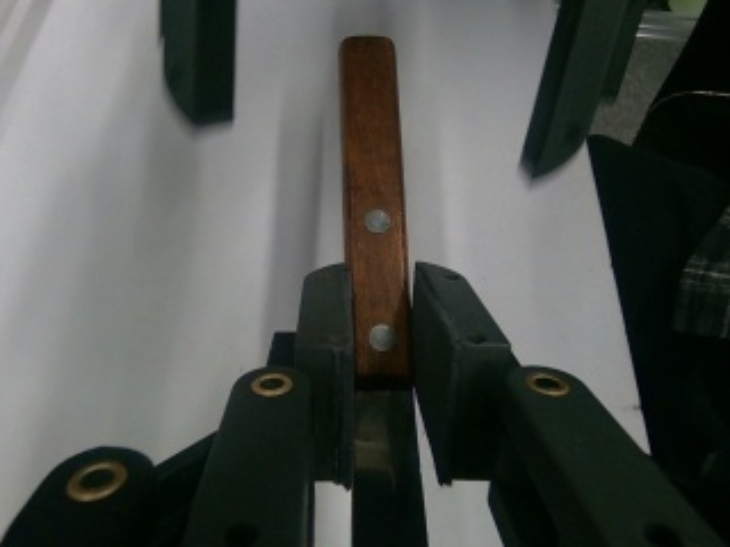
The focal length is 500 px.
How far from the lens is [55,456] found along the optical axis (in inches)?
5.58

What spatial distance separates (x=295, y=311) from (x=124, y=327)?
2.24 inches

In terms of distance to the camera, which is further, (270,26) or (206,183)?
(270,26)

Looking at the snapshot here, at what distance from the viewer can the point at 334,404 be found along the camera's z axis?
0.070 meters

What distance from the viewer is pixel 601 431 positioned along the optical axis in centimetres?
5.7

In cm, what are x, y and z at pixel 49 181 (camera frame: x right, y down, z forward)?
(-11.8, -3.5, 17.8)

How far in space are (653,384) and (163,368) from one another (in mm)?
249

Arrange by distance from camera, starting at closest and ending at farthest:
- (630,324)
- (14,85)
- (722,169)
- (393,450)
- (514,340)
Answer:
(393,450) → (514,340) → (14,85) → (630,324) → (722,169)

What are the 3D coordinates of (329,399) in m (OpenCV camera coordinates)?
(-0.005, 0.018, 0.070)

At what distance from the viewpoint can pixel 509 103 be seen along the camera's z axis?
212 mm

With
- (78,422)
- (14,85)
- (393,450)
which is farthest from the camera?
(14,85)

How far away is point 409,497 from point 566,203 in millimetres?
149

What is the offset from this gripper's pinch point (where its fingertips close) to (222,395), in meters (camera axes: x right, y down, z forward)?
(-0.048, 0.031, 0.040)

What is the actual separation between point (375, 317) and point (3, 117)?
0.622ft

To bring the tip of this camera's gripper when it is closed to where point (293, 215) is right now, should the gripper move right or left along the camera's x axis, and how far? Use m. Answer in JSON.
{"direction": "left", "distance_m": 0.029}

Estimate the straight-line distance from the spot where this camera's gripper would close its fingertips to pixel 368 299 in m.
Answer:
0.025

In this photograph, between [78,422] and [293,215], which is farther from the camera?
[293,215]

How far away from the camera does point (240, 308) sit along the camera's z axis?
0.166 meters

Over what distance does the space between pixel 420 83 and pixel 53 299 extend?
0.165m

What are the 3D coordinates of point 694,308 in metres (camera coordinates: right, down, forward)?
(0.172, 0.019, 0.268)

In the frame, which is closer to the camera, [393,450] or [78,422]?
[393,450]

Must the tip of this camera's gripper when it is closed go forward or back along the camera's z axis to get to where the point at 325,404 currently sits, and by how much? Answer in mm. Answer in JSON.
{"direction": "back", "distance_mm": 43}

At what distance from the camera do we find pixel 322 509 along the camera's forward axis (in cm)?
14.1

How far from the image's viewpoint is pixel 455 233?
0.185m

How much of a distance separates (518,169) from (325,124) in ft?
0.260

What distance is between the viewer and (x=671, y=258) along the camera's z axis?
284mm

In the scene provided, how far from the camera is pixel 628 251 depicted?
285 millimetres
